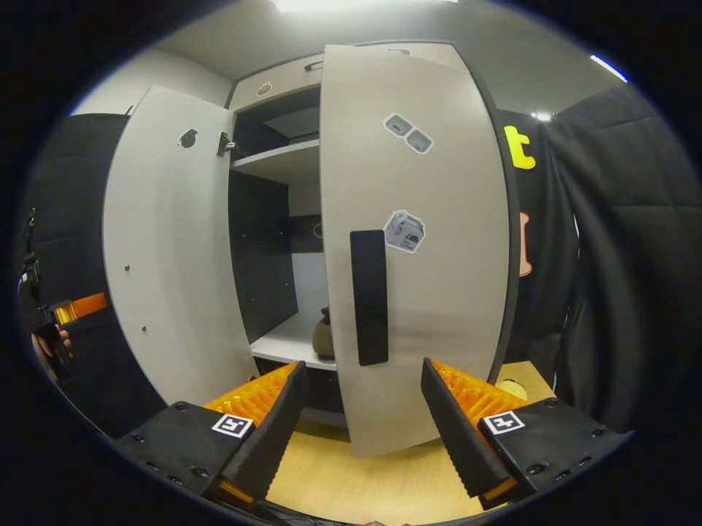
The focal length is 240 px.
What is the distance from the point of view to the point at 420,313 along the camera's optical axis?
0.925 ft

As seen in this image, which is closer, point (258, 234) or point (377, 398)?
point (377, 398)

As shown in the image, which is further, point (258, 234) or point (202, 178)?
point (258, 234)

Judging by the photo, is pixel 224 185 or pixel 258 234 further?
pixel 258 234

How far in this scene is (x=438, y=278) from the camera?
10.80 inches

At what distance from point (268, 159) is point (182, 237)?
235 mm

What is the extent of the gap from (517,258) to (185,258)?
1.632ft

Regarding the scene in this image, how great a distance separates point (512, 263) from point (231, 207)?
513 mm

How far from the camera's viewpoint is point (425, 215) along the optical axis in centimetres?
26.3

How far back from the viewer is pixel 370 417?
12.23 inches

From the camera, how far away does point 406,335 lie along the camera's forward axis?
11.28 inches

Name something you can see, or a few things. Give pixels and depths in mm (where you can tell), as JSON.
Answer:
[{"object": "wooden floor", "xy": [362, 485]}, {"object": "brown shoe", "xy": [323, 339], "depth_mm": 411}, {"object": "black handle", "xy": [369, 296], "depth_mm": 261}]

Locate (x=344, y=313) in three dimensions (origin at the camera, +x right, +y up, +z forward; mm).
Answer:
(-8, -71, 283)

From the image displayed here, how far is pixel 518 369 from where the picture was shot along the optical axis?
65.1 centimetres

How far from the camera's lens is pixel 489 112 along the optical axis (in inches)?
9.24

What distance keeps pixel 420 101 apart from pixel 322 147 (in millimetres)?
160

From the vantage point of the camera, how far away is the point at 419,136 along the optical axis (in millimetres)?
248

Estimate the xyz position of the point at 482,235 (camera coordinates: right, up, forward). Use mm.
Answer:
(169, 41, 265)
